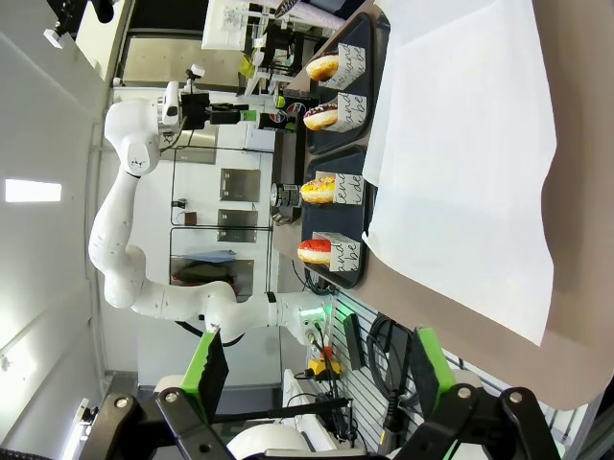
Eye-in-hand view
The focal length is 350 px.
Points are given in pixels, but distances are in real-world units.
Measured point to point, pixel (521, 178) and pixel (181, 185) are 2.929 meters apart.
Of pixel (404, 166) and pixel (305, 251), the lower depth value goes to pixel (404, 166).
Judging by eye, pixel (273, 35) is 2.030 meters from the camera.
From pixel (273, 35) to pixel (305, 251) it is 1.955 meters.
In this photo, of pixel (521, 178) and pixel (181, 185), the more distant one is pixel (181, 185).
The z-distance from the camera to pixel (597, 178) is 0.211 meters.
